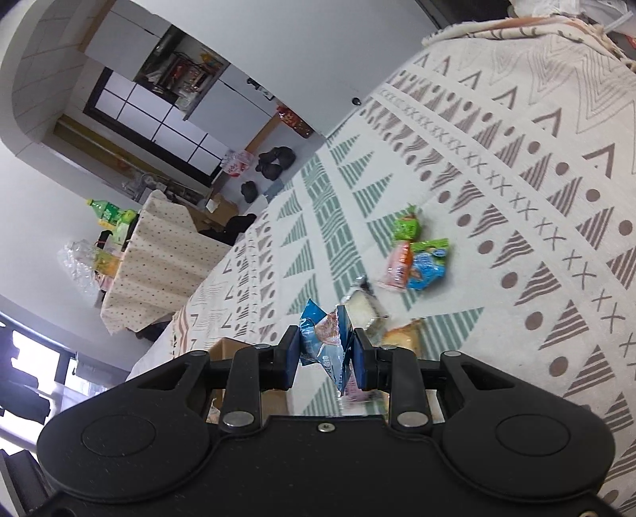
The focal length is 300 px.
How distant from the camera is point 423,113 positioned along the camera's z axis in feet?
1.342

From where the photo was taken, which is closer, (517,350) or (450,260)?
(517,350)

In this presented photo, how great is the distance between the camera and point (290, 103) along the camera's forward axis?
1.377 m

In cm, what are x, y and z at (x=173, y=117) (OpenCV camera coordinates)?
(-164.3, -154.9, 261.6)

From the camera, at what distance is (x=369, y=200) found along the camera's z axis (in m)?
0.427

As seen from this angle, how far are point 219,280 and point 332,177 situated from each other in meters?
0.408

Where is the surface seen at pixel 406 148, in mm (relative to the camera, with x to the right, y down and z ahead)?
(118, -166, 405)

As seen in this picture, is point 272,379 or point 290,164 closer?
point 272,379

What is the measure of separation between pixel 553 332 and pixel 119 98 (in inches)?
143.87

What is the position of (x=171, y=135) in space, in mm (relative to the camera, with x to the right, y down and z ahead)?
(-1712, -1394, 2761)

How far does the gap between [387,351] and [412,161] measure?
1.144 feet

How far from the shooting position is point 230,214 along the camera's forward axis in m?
2.104

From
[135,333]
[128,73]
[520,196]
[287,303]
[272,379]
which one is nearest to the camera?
[272,379]

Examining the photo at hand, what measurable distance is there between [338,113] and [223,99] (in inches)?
54.96

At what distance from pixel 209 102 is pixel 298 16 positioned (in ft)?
4.945

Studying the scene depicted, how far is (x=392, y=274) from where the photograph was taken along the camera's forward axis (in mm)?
320

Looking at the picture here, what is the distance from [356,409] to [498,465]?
0.908 ft

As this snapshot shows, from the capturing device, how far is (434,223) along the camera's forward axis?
12.72 inches

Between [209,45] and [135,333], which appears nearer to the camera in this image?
[209,45]

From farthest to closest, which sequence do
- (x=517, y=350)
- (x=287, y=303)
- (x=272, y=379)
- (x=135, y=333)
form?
(x=135, y=333)
(x=287, y=303)
(x=517, y=350)
(x=272, y=379)

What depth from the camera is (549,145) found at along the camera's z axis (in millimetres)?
231

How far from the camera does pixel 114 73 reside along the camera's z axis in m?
2.026

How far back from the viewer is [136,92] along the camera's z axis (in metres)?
2.281
